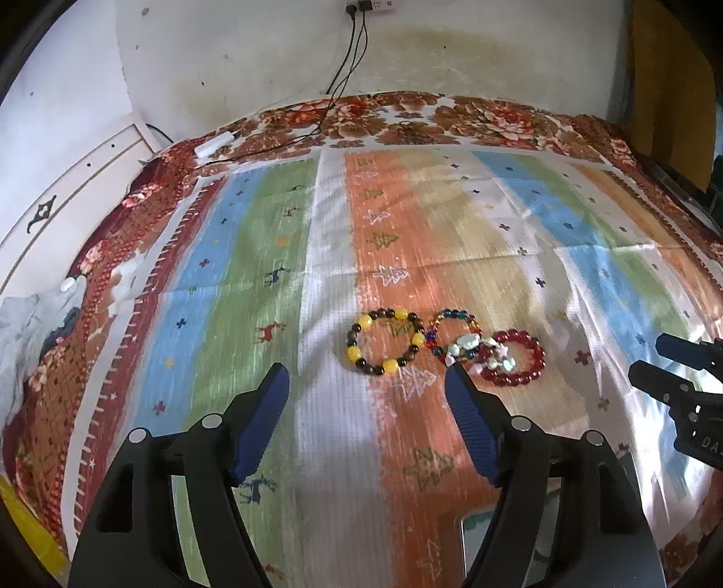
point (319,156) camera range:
23 in
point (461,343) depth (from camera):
10 in
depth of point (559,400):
8 in
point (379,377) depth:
10 in
